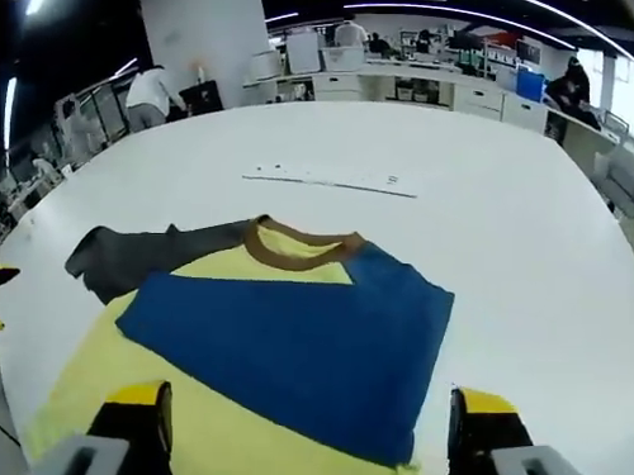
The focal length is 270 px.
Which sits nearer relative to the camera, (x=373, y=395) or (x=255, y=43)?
(x=373, y=395)

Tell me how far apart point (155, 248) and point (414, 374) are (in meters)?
0.34

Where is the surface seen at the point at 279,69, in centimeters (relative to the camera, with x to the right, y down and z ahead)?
(-33.9, -165.6, 222.2)

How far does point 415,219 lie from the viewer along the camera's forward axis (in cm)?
30.7

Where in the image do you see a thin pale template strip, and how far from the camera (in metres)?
(331,177), 0.405 metres

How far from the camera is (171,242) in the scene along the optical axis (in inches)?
12.73

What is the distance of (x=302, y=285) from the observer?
24.0cm

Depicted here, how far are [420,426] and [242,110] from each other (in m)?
1.14

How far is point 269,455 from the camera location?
5.15 inches

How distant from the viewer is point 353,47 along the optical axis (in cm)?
183.7

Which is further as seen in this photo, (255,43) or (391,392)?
(255,43)

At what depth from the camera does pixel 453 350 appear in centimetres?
17.7

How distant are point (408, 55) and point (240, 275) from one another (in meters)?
5.86

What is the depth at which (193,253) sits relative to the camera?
0.30 m

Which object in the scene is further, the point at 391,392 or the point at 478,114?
the point at 478,114

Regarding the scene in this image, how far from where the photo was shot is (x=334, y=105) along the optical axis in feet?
2.71

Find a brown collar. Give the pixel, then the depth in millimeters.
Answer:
(299, 241), 290 millimeters

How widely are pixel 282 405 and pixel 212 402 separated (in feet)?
0.18

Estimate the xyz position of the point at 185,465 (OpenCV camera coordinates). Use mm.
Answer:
(-93, 160, 121)
